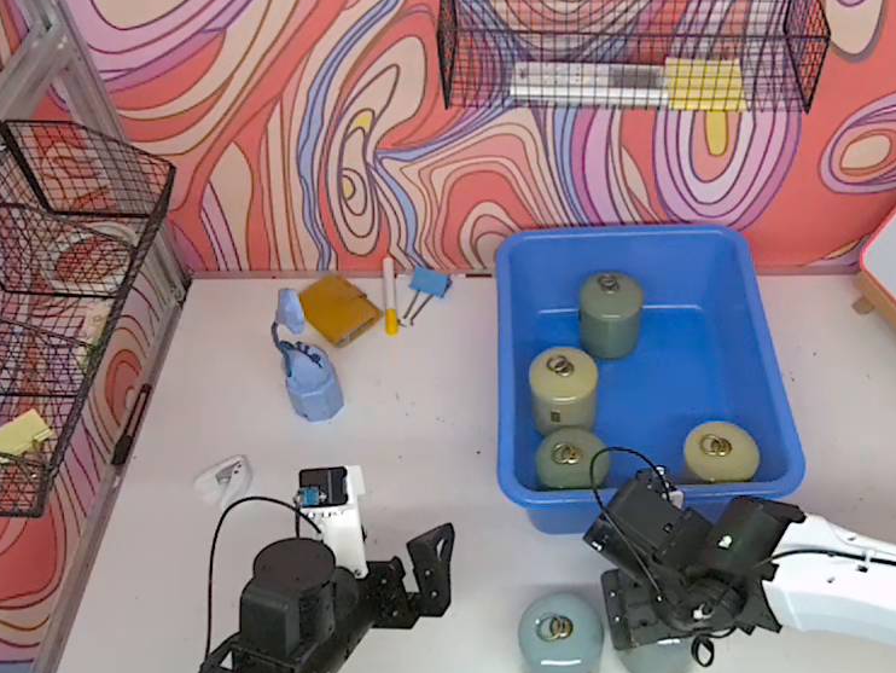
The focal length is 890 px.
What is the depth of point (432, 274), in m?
1.232
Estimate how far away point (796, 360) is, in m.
1.137
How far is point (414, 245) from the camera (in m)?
1.229
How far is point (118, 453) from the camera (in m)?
1.085
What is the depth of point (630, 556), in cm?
66.5
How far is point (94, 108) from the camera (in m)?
1.027
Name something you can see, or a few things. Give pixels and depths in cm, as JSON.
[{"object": "blue plastic basket", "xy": [704, 406], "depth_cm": 106.9}, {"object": "yellow-green tea canister", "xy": [713, 452], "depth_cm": 93.0}, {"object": "olive green tea canister", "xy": [563, 382], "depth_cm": 99.9}, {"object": "blue small clip", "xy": [428, 284], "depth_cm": 121.5}, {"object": "yellow sponge in basket", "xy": [25, 430], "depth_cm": 72.7}, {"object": "dark green tea canister", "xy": [612, 302], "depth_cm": 108.6}]
